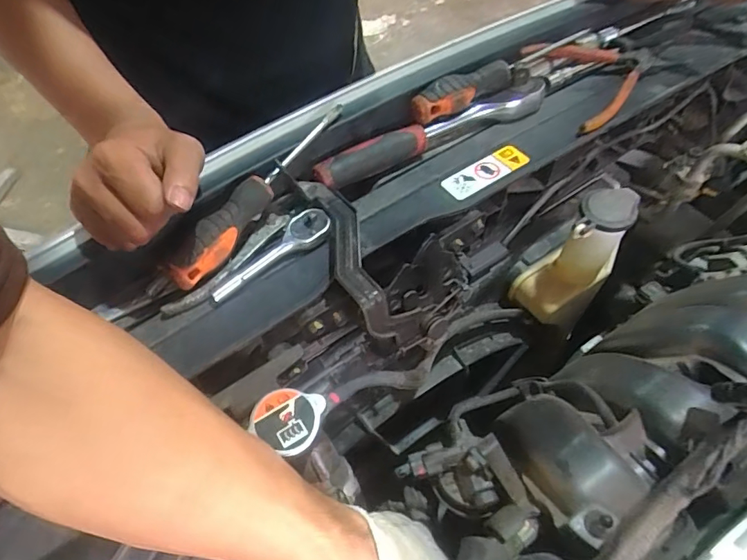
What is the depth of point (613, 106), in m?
0.447
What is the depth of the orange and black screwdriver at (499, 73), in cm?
45.6
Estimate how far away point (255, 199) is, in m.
0.386
